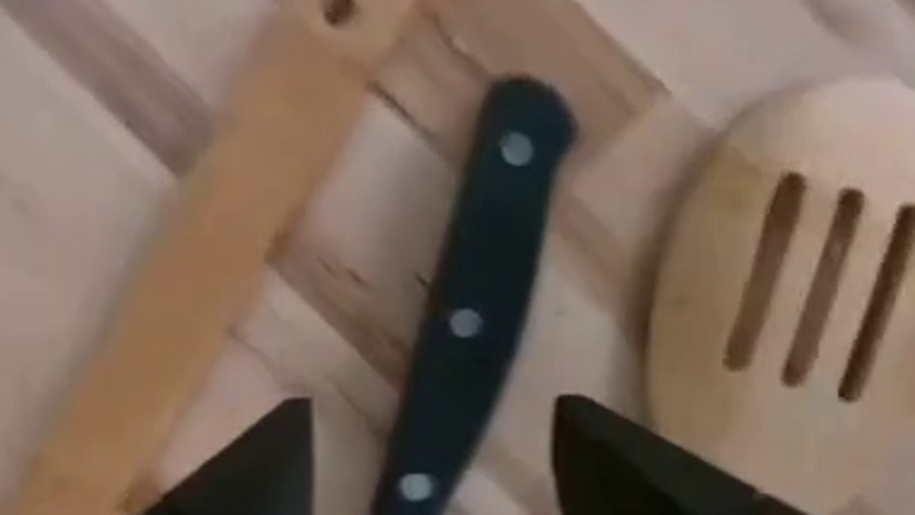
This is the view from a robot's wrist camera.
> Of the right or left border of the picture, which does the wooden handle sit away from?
right
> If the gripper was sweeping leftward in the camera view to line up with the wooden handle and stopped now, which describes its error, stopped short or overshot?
stopped short
